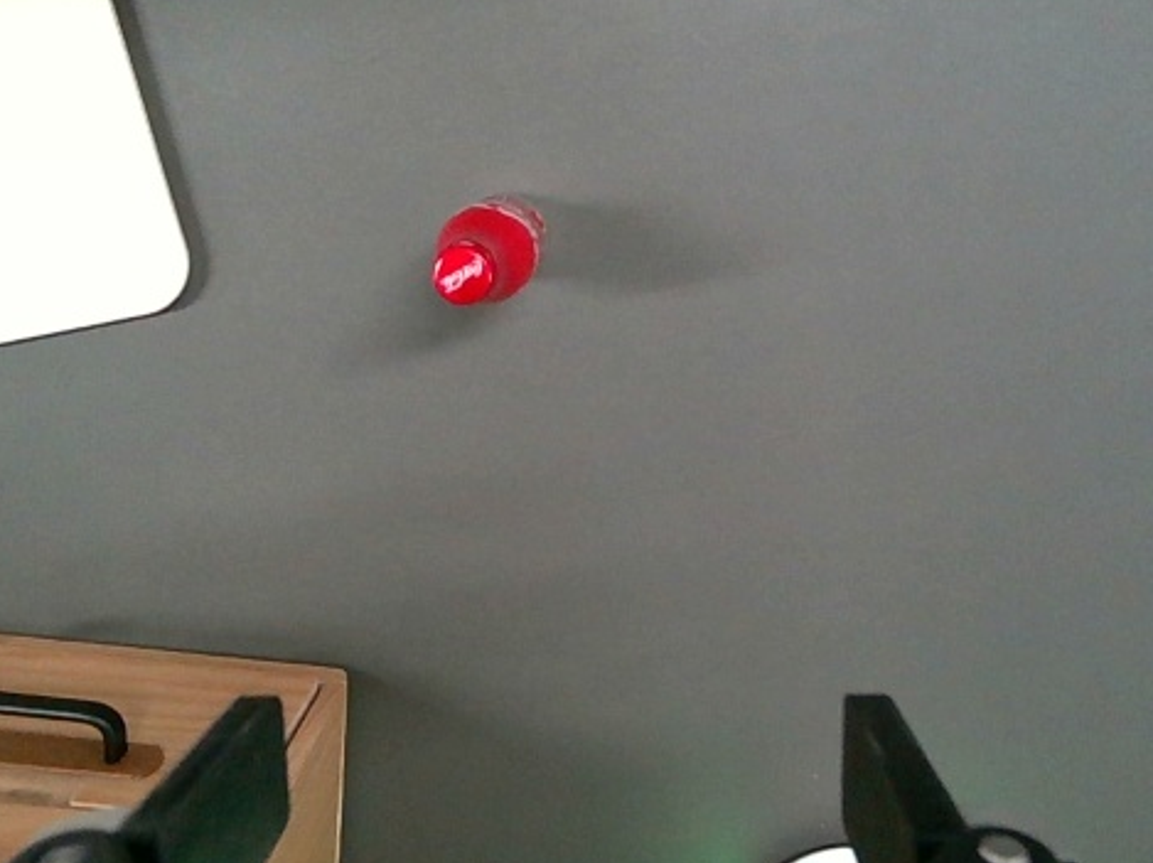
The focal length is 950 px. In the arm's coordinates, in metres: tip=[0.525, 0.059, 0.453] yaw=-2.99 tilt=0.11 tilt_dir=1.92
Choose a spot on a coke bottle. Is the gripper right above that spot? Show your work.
Coke bottle: at (485, 256)
Going straight down, the gripper lands at: (584, 301)
Offset right in the image ≈ -0.040 m
Offset up in the image ≈ 0.047 m
Image right, in the arm's axes = (cos(yaw), sin(yaw)) = (cos(-2.99), sin(-2.99)) = (-0.989, -0.151)
Image up, in the arm's axes = (-sin(yaw), cos(yaw)) = (0.151, -0.989)
Move = offset right × image right + offset up × image up = -0.040 × (-0.989, -0.151) + 0.047 × (0.151, -0.989) = (0.047, -0.040) m
New position = tip + move = (0.525, 0.059) + (0.047, -0.040) = (0.572, 0.019) m
Distance to move = √(0.047² + (-0.040)²) = 0.062 m
Lined up (within 0.02 m)? 0.062 ≥ 0.02, so no
